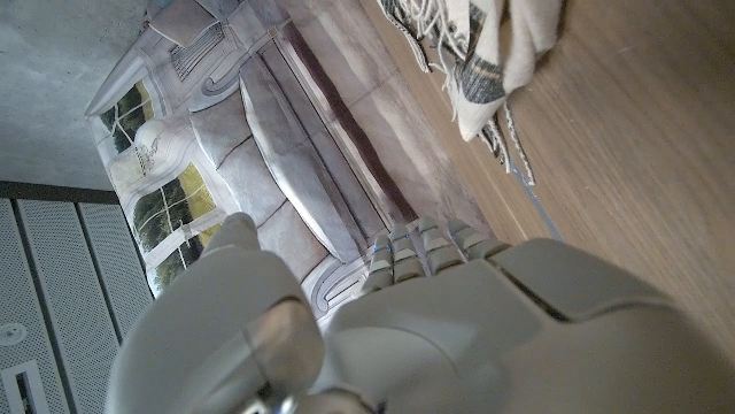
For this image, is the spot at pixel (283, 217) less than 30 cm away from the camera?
No.
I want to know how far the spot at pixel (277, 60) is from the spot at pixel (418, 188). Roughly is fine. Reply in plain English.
They're about 49 cm apart.
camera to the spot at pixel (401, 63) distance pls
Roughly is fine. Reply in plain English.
The depth is 55 cm.
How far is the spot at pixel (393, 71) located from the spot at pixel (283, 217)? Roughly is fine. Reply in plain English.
42 cm
